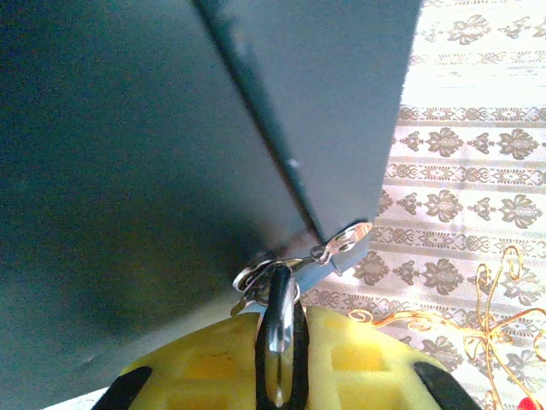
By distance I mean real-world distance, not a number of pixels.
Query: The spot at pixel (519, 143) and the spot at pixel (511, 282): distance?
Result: 28.0cm
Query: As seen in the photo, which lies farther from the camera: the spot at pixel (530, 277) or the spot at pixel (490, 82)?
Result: The spot at pixel (490, 82)
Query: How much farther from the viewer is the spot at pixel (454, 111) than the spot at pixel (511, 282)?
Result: 11.5cm
